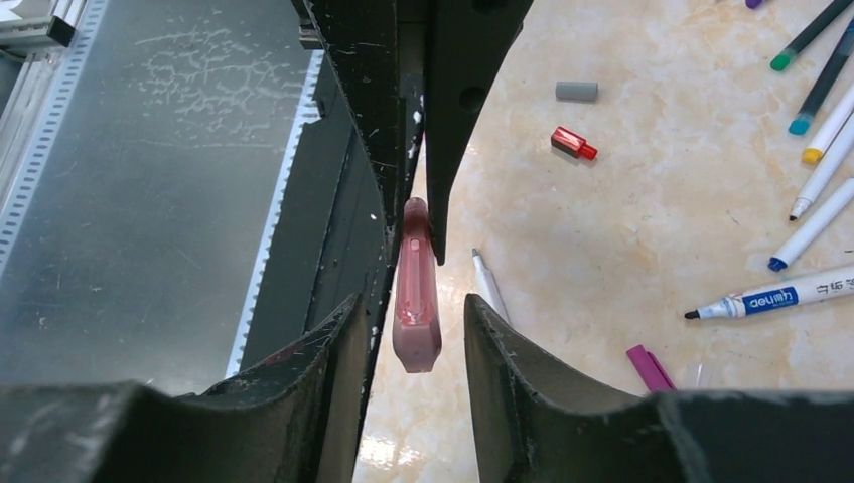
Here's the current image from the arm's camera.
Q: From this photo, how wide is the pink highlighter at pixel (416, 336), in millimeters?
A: 12 mm
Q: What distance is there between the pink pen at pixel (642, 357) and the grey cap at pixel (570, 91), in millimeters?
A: 201 mm
